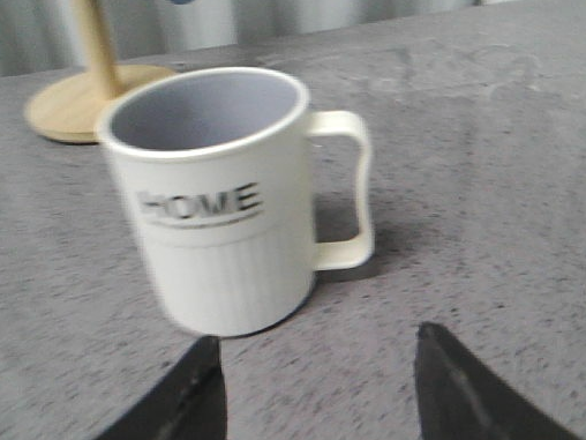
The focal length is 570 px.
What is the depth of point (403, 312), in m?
0.266
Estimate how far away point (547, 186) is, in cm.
34.0
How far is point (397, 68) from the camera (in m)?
0.508
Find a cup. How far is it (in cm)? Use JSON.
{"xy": [245, 200], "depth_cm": 21.9}
